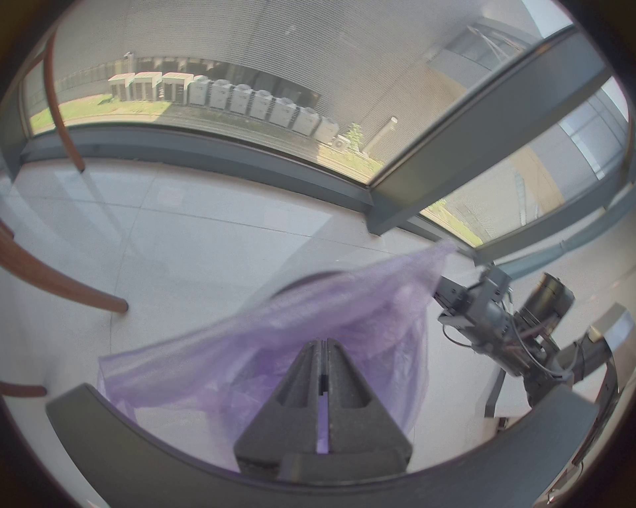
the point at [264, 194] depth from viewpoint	42.5 centimeters
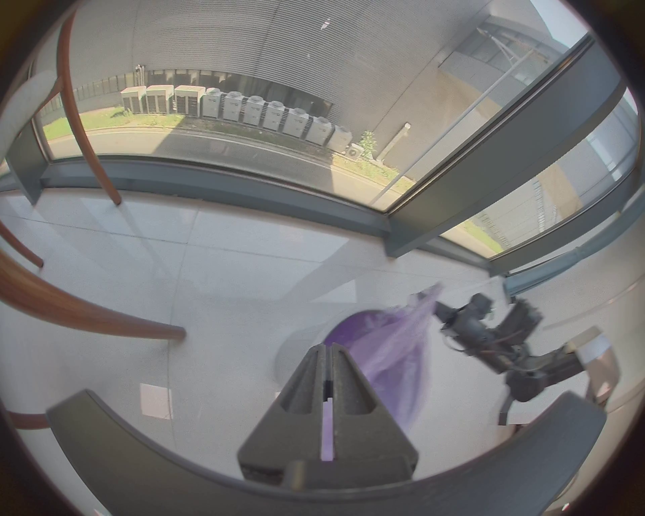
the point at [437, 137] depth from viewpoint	36.6 centimeters
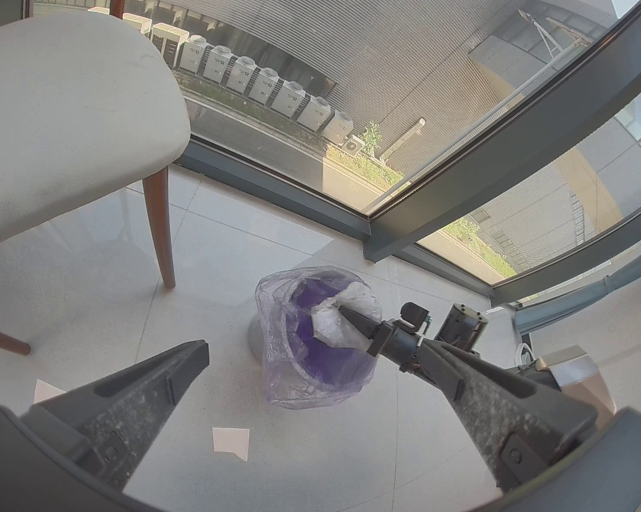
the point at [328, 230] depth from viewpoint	82.0 centimeters
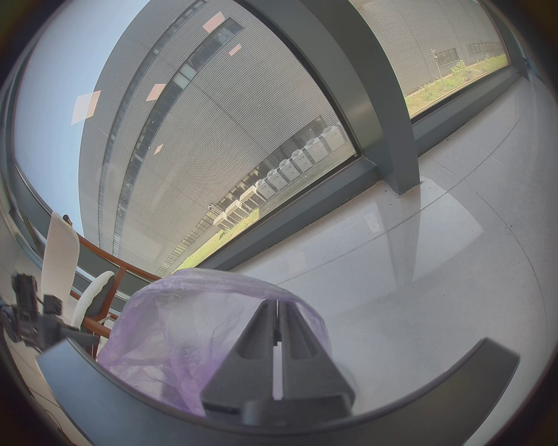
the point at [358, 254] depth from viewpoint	29.4 centimeters
